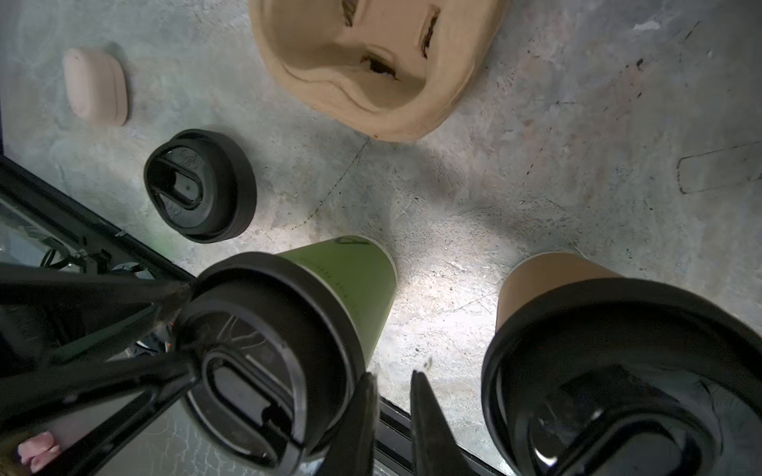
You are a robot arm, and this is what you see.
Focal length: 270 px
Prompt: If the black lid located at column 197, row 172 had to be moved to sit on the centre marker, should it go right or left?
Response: right

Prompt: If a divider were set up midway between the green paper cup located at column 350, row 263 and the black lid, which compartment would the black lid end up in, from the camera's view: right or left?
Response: left

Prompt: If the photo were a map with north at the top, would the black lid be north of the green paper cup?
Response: yes

